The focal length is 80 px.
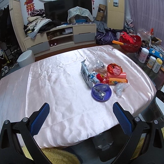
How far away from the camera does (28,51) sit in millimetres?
1065

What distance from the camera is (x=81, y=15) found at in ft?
3.524

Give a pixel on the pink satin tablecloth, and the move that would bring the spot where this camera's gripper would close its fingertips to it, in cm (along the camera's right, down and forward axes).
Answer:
[51,88], offset (-13.3, -0.5, 19.0)

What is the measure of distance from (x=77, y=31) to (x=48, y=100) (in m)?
1.438

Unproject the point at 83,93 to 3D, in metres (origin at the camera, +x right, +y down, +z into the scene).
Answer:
(0.006, 0.043, 0.300)

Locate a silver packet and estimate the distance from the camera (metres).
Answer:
(84,74), 0.323 metres

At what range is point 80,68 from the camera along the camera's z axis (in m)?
0.399

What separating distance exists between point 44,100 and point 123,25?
210.5cm

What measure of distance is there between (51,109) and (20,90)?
230mm

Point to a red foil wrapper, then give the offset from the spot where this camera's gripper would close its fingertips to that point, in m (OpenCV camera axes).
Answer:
[114, 68], offset (0.146, -0.095, 0.192)

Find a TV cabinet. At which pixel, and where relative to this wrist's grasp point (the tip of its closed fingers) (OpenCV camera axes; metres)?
(61, 36), offset (-0.402, -0.923, 1.170)

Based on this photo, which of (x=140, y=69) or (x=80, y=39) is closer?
(x=140, y=69)

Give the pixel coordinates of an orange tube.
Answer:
[117, 80]

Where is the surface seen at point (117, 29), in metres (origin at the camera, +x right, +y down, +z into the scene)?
(0.856, -1.289, 1.423)

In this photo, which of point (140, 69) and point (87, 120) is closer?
point (87, 120)

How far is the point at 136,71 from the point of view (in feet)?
1.163

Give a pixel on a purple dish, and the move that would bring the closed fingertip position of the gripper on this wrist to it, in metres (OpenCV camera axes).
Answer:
(101, 93), offset (0.070, 0.008, 0.132)

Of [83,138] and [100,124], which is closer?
[83,138]

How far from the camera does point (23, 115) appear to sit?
0.750ft

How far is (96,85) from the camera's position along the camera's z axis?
0.994ft

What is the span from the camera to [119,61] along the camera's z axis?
42.8 cm

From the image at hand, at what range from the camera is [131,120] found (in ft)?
0.208

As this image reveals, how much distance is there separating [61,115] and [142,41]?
0.782 m
